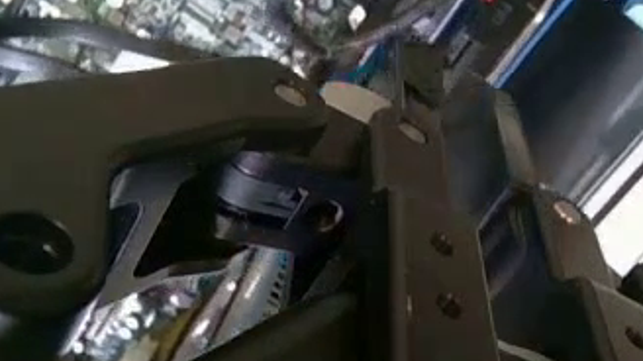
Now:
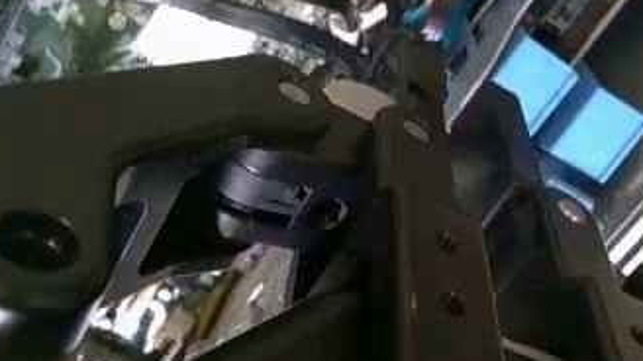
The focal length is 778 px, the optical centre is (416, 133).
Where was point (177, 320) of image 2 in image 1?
[144, 348]
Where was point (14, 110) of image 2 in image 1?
on the gripper
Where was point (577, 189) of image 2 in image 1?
hidden
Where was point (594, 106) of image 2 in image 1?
hidden
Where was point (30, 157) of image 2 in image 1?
on the gripper
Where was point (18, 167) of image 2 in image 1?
on the gripper
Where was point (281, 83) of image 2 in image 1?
on the gripper
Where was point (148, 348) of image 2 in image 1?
out of view
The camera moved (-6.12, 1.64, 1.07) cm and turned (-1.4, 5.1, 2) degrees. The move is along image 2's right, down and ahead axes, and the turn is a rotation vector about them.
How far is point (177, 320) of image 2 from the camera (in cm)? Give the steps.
Same point in image 1: (144, 348)
Lens distortion: small
Corrected for the turn = (144, 348) rotated by (1.4, -5.1, -2) degrees = (73, 346)
Shift in x = 73 - 177 = -104 px
Pixels from centre = 73 - 416 = -343 px
Depth = (focal length × move right - pixels from centre × move ahead) / shift = (778 × (-6.12) - (-343) × 1.07) / (-104) = (-4761.36 - (-367.01)) / (-104) = -4394.35 / (-104) = 42.3 cm
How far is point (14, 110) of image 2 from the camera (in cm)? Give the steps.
Same point in image 1: it moves with the camera, so can't triangulate
Depth by eye ≈ 7.9 cm
